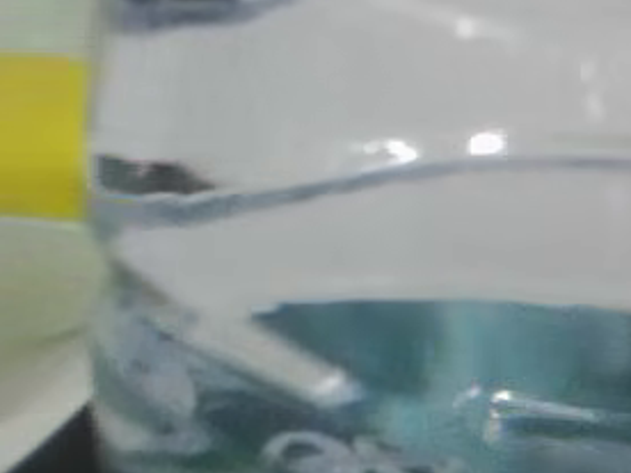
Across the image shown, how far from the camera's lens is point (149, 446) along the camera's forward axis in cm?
10.3

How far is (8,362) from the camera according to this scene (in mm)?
209

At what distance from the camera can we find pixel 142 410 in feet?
0.343

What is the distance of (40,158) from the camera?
18.4cm

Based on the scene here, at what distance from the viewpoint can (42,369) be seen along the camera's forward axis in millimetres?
216

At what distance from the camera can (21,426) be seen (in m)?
0.207

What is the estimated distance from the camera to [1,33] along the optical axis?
0.296m

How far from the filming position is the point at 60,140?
184 millimetres
